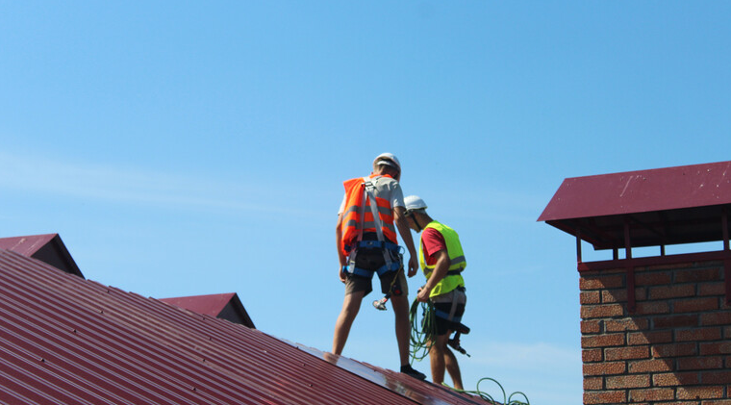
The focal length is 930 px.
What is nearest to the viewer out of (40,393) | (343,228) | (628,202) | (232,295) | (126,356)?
(40,393)

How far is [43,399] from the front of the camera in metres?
3.69

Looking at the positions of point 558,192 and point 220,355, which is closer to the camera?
point 220,355

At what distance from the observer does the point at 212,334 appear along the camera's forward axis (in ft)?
23.5

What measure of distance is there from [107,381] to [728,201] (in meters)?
5.94

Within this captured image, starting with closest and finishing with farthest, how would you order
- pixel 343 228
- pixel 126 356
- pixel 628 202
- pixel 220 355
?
pixel 126 356, pixel 220 355, pixel 343 228, pixel 628 202

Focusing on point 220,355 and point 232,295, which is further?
point 232,295

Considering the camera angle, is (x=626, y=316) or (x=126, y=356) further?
(x=626, y=316)

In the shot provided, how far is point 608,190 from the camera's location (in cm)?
894

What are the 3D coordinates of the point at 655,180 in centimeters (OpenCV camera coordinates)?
(273, -21, 879)

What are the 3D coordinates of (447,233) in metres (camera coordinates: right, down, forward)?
(0.75, 0.28, 8.49)

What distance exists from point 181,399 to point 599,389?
16.9 feet

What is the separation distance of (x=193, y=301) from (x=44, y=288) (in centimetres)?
511

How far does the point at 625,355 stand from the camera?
8518mm

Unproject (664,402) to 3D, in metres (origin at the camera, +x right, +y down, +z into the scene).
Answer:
(2.65, 1.78, 8.30)

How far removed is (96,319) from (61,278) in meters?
1.49

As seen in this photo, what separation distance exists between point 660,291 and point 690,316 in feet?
1.10

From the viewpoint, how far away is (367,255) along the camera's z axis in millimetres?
7272

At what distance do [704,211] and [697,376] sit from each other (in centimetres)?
153

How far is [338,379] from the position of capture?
267 inches

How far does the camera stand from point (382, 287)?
289 inches

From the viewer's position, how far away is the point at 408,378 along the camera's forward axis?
320 inches

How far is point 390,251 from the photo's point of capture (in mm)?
7317
